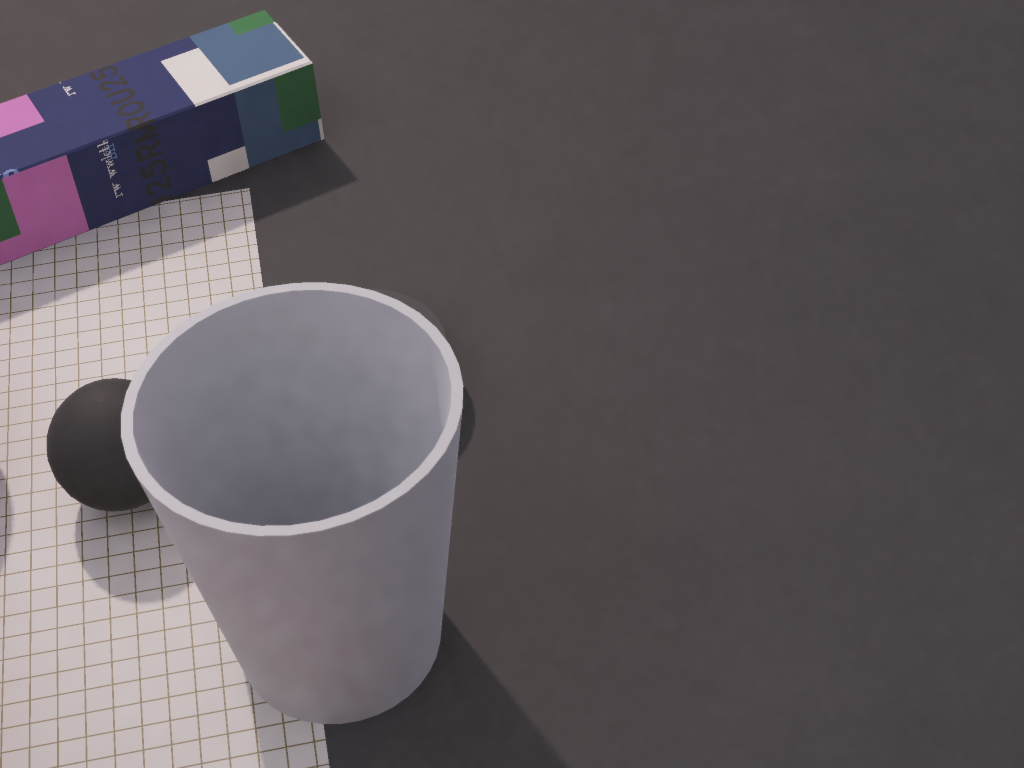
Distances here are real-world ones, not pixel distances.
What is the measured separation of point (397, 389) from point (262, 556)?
0.257 ft

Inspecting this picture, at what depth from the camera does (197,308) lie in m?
0.583

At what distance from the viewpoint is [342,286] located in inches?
17.04

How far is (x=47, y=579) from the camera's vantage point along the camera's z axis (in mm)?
501

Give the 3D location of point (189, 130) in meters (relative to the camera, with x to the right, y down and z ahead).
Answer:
(-0.124, -0.097, 0.609)

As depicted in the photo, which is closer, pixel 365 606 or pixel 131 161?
pixel 365 606

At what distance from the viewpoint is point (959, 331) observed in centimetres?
56.2

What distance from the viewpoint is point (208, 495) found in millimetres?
451

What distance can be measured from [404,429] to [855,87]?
0.994 ft

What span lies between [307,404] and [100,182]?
193 millimetres

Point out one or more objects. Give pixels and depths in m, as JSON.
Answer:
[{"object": "cup", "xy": [300, 450], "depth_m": 0.469}]

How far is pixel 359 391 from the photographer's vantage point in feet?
1.486

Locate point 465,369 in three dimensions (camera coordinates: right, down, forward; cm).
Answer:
(-1.6, -0.5, 55.8)

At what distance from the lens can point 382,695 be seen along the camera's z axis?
0.456 m

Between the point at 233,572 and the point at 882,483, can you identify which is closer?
the point at 233,572

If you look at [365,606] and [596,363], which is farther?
[596,363]

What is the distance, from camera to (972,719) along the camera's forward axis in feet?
1.495

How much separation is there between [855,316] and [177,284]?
0.818 ft
